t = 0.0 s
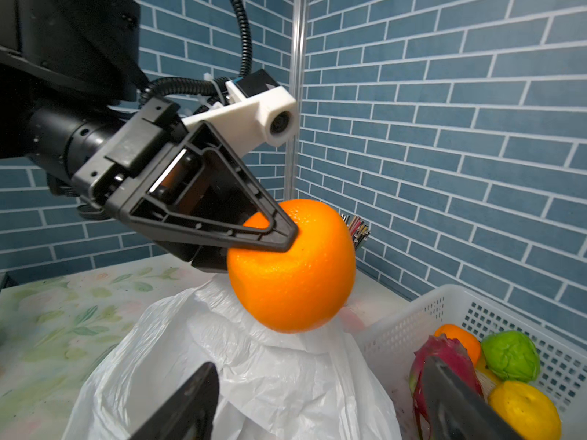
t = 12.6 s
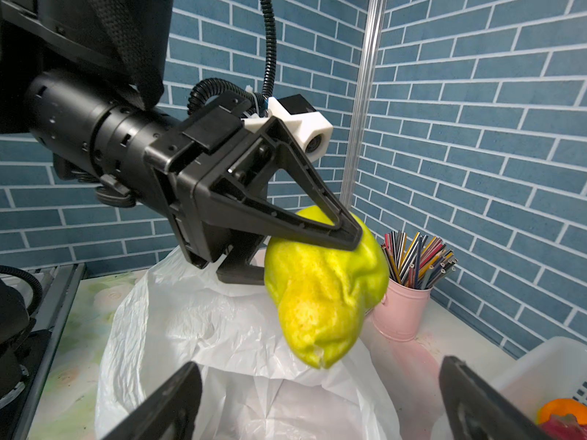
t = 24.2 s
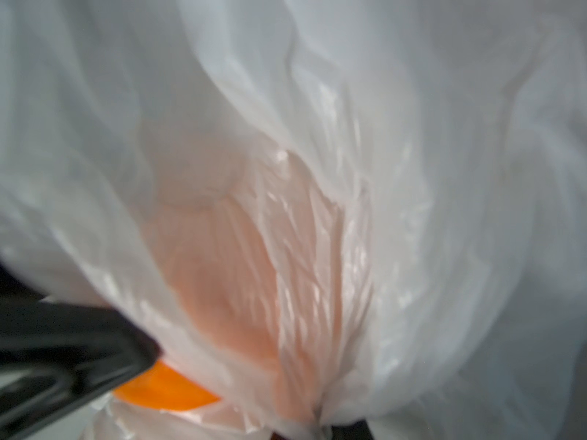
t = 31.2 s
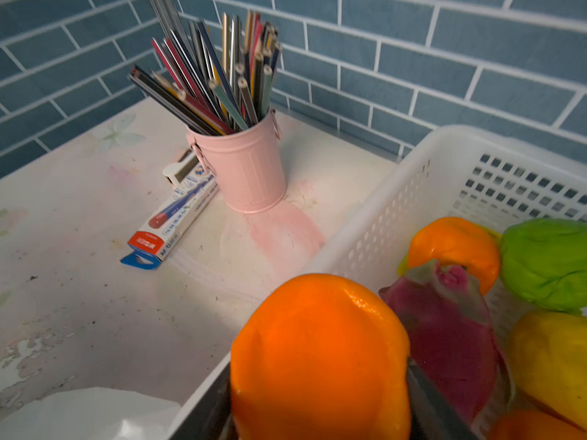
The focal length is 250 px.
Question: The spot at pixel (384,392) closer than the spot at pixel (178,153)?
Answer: yep

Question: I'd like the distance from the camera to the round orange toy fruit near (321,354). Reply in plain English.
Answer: Close to 8.0 centimeters.

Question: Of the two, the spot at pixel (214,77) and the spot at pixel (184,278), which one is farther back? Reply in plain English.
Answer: Looks like the spot at pixel (184,278).

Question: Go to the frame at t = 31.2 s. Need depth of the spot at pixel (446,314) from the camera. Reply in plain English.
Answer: Depth: 15.0 centimeters.

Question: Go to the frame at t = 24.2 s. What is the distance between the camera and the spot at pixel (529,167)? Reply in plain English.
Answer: Depth: 6.5 centimeters.

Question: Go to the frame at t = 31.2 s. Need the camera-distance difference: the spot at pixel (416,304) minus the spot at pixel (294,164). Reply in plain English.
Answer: Estimated -23.3 centimeters.

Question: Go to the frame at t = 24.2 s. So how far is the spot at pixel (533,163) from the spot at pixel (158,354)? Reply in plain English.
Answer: They're about 12.1 centimeters apart.

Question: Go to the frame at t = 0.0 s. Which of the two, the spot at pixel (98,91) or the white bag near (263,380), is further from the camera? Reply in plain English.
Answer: Looks like the white bag near (263,380).

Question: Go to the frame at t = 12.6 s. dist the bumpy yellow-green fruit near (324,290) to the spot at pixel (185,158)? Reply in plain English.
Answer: approx 8.6 centimeters

